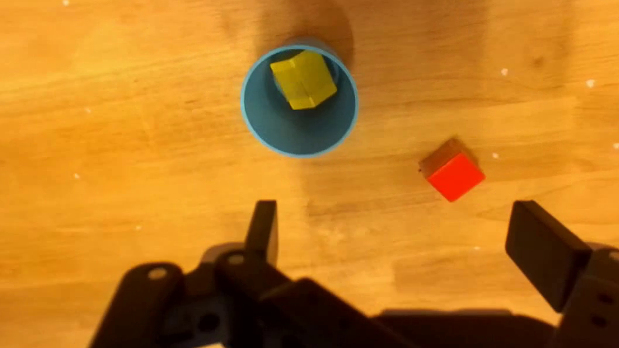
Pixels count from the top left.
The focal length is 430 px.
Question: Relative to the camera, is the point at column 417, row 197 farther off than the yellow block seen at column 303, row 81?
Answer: yes

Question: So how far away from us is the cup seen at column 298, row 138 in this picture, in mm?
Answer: approximately 320 mm

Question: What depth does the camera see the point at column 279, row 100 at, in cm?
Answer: approximately 35.1 cm

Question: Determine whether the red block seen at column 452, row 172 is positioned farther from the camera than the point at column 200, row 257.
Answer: no

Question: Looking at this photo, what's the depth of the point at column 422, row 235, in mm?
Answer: approximately 433 mm

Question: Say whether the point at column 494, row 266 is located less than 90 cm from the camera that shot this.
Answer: yes

